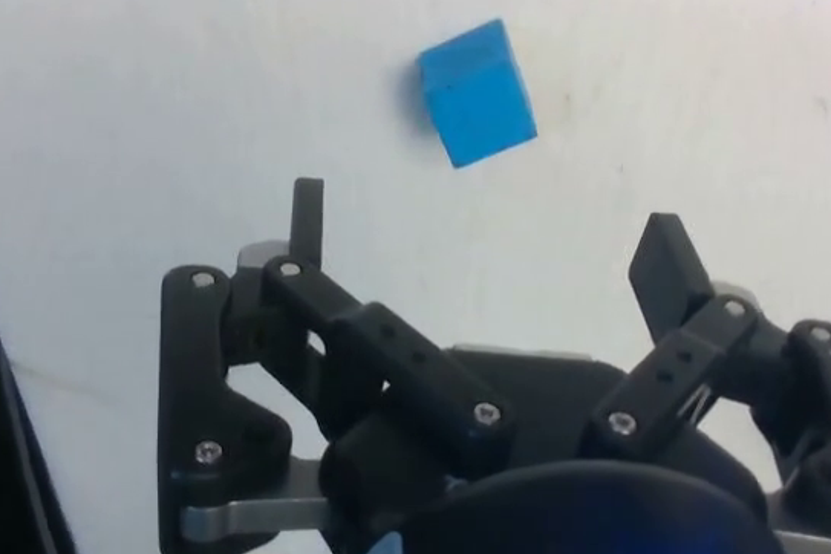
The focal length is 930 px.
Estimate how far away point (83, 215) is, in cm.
60.2
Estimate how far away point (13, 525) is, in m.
1.225
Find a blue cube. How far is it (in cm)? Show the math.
Position in the image: (476, 97)
Endpoints: (455, 37), (494, 151)
Span in pixels = √((494 − 455)² + (151 − 37)²) = 120 px
True span ≈ 6.8 cm
Distance from the camera = focal length × true span ÷ span in pixels = 930 × 6.8 ÷ 120 = 52.7 cm
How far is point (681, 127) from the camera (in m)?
0.557
